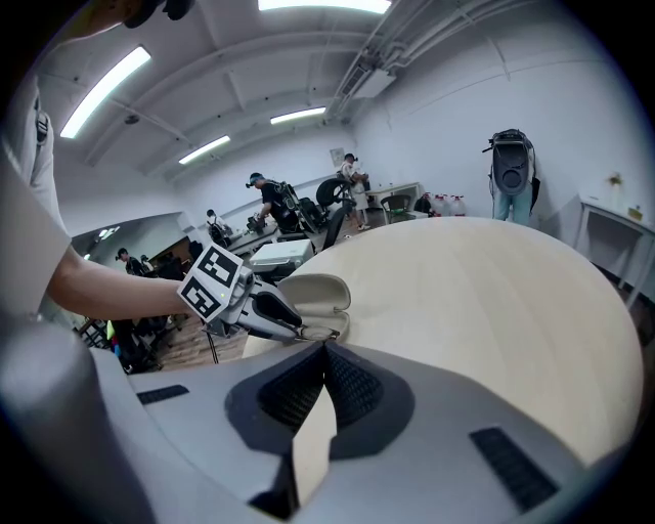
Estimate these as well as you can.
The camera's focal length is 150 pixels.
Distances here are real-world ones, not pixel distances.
How far is pixel [185, 280] away from pixel [373, 247]?
=> 0.556 m
Quick one: depth of pixel [351, 223]?
=> 3.825 m
how far pixel [410, 247] from pixel [453, 260]
=> 0.155 m
Tell me if pixel [373, 247] is beyond 1 m from the camera.
=> no
Compared with pixel [360, 206], is pixel [453, 260] closer to the camera?
=> yes
Identify the one closer to the camera: pixel [410, 247] or pixel [446, 266].
=> pixel [446, 266]
camera to pixel [185, 280] distance pls
=> 0.153 m
